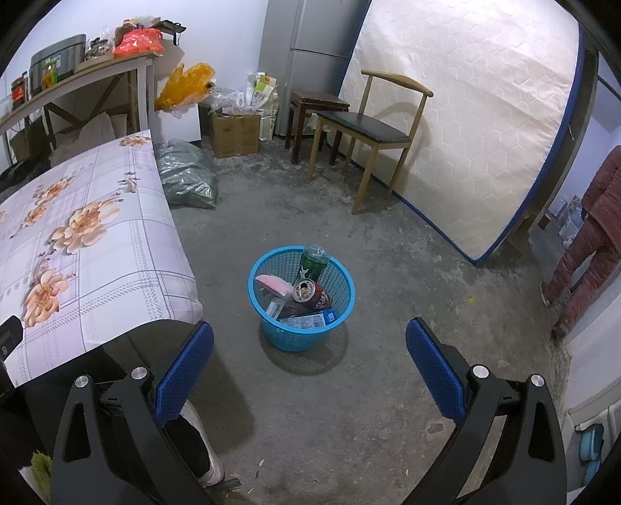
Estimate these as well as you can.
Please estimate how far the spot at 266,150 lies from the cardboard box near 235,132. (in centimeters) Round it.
About 29 cm
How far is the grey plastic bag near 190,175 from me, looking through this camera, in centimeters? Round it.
About 97 cm
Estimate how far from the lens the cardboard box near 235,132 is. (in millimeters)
About 1308 mm
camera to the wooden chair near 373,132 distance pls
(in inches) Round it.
About 36 in
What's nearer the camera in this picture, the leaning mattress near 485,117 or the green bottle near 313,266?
The green bottle
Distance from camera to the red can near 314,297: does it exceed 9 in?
Yes
